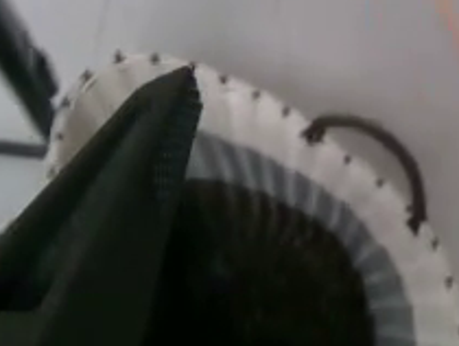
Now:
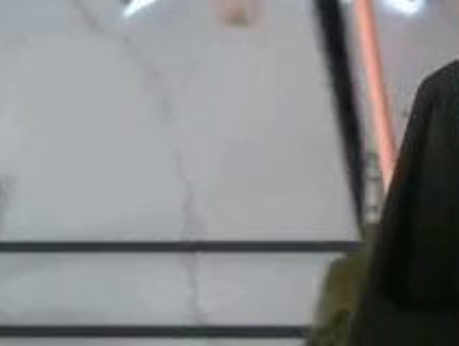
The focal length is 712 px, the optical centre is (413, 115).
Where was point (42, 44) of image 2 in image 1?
out of view
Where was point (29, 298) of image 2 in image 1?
out of view
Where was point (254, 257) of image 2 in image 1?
out of view
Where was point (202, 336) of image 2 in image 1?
out of view
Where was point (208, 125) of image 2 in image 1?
out of view
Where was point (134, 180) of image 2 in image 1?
out of view
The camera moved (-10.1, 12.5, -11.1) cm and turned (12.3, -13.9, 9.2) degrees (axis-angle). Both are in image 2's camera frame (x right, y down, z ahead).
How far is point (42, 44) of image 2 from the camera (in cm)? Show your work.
In image 1: out of view, so can't triangulate
Estimated depth ~ 142.2 cm
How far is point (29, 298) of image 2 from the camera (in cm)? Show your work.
In image 1: out of view, so can't triangulate
Estimated depth ~ 115.7 cm
